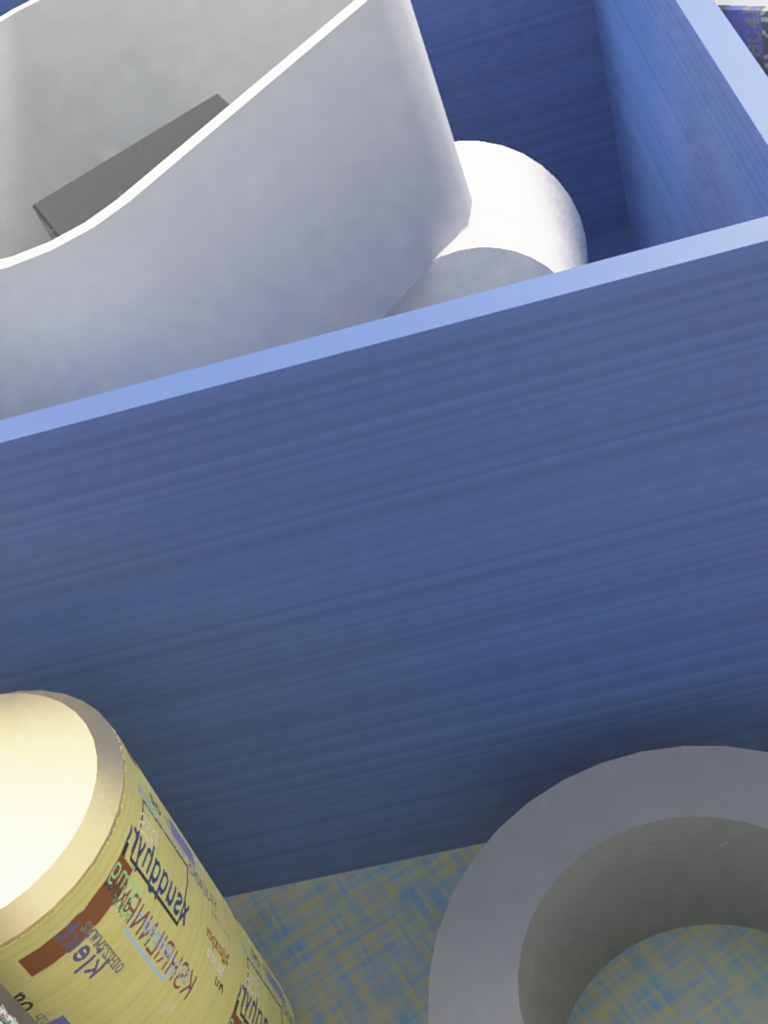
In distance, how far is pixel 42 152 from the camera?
0.463 meters

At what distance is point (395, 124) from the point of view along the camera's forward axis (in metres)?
0.355

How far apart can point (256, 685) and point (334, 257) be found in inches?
4.49

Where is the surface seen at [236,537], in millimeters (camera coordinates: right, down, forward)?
(-32, 6, 287)

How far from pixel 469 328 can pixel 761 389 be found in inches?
2.49

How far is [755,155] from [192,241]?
0.420 feet

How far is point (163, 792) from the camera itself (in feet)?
1.127

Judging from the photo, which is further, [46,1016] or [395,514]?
[395,514]

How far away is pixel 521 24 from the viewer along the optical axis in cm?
51.1

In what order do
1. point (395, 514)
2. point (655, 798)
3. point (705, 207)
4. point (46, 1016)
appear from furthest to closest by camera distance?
point (705, 207) > point (655, 798) > point (395, 514) > point (46, 1016)

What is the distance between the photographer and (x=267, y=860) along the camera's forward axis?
36.6 cm

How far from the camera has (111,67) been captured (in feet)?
1.513

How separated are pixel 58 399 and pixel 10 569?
0.044 m

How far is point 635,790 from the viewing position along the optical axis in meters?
0.310

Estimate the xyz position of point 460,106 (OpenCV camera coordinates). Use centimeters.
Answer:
(3.1, -16.5, 53.1)

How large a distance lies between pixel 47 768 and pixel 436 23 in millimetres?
355

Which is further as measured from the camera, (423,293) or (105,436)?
(423,293)

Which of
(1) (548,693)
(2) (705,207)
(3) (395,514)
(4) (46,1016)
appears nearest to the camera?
(4) (46,1016)

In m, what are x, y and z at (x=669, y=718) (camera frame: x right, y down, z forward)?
(0.073, 0.053, 0.336)

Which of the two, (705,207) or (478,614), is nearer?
(478,614)

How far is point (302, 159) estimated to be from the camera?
32.9 cm

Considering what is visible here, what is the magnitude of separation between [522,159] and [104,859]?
29.5cm

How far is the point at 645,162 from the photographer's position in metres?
0.470
